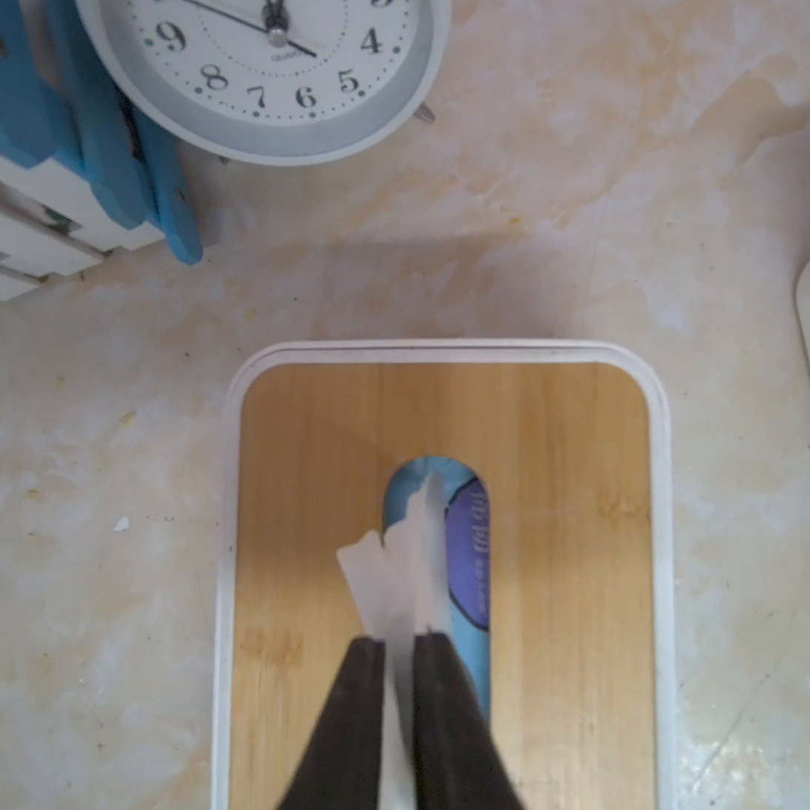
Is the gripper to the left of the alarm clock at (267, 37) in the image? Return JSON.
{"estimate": false}
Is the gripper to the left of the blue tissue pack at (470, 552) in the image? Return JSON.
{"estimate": true}
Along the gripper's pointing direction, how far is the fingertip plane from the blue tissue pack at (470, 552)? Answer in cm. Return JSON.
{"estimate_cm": 3.6}
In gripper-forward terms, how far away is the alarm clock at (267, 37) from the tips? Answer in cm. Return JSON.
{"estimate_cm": 11.9}
